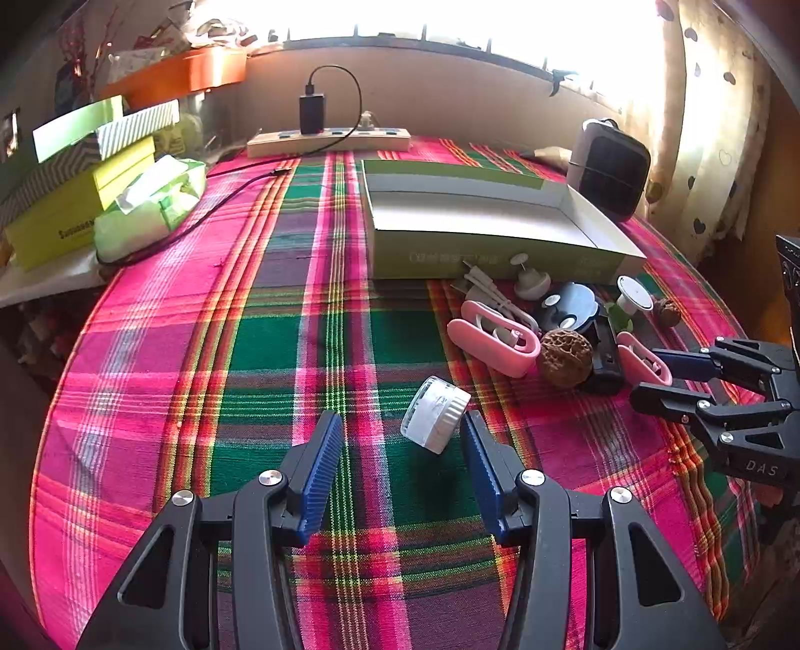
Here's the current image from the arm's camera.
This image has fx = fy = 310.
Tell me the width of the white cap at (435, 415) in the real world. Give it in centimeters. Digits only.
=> 2
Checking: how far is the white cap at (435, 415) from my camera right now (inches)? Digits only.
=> 4
